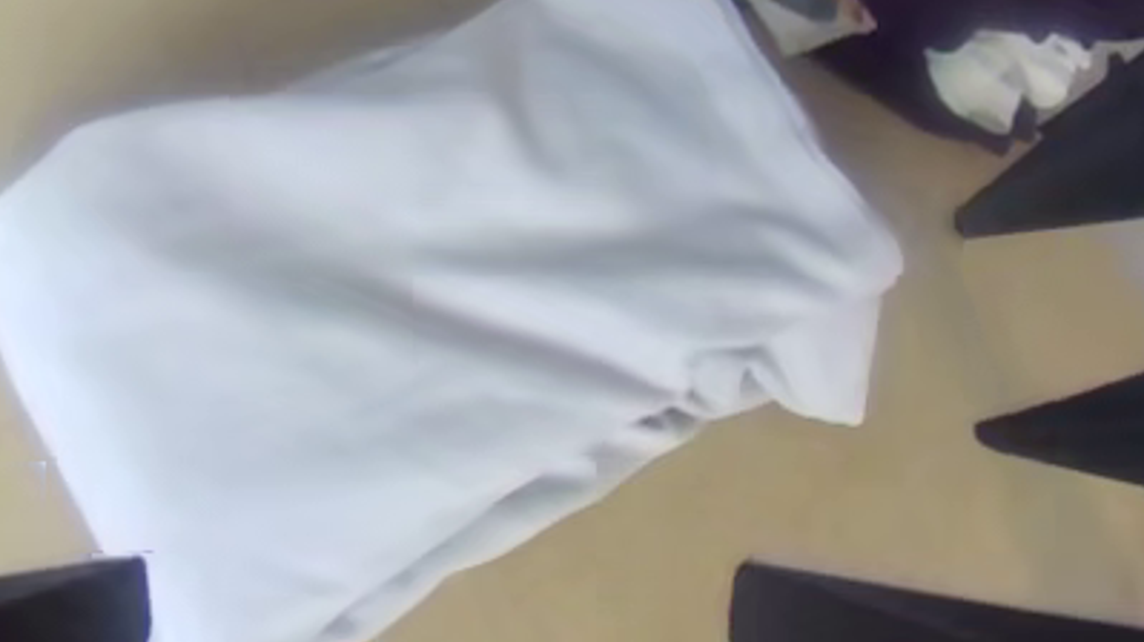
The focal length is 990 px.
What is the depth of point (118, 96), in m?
0.326
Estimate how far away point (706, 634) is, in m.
0.332
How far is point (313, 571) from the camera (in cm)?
26.0
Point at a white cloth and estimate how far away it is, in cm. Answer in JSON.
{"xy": [385, 293], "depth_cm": 28.4}
